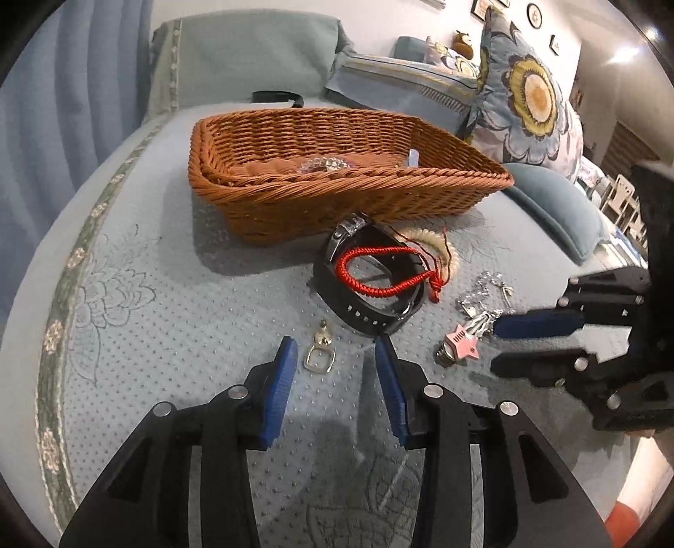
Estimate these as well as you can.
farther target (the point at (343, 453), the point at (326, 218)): point at (326, 218)
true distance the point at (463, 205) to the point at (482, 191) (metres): 0.029
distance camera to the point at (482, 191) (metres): 0.211
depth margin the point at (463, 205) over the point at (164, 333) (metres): 0.115
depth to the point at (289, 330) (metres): 0.136
